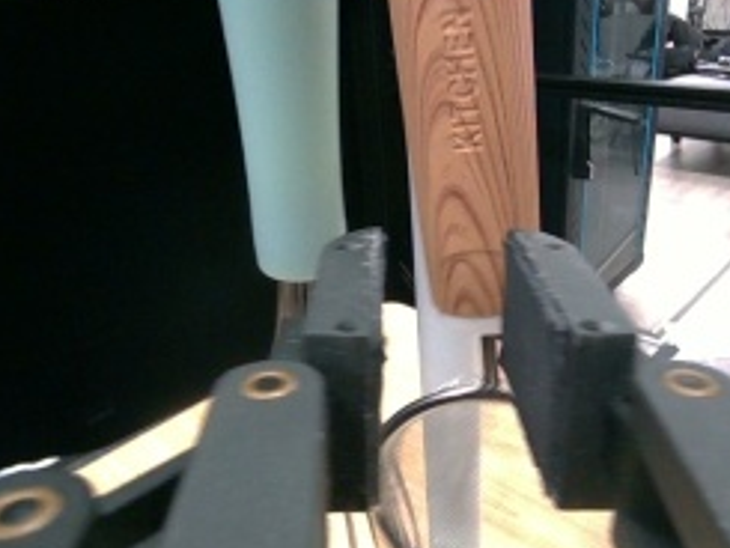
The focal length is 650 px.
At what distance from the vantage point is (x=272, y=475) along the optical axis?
0.201ft

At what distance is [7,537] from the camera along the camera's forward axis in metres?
0.058

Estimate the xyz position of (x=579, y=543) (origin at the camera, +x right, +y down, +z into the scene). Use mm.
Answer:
(143, 180, 424)

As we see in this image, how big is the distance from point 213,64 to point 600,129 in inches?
38.56

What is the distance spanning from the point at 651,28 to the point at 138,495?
6.967ft

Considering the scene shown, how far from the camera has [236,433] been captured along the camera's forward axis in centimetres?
6.8

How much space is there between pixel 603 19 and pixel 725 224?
4.403 ft

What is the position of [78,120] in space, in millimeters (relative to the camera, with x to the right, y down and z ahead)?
(-469, -253, 1092)

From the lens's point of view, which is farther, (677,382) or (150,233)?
(150,233)

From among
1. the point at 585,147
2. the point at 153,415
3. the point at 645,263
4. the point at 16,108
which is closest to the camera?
the point at 16,108

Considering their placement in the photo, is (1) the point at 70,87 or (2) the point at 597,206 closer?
(1) the point at 70,87

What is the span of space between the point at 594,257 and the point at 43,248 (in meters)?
1.440

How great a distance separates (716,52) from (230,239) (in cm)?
320.1

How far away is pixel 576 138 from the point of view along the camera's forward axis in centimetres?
148.4

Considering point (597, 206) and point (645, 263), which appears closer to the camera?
point (597, 206)

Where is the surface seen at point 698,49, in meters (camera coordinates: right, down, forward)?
(1.921, -1.295, 3.573)

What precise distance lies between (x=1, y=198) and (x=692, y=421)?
1168mm

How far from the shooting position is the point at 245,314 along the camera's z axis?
142.9 centimetres

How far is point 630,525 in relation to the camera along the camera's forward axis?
7.7 cm

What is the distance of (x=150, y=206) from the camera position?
1219 mm

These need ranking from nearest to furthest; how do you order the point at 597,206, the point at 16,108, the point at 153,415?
1. the point at 16,108
2. the point at 153,415
3. the point at 597,206

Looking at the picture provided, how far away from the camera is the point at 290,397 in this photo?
7.3 cm

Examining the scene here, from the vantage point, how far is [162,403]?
1.357 m
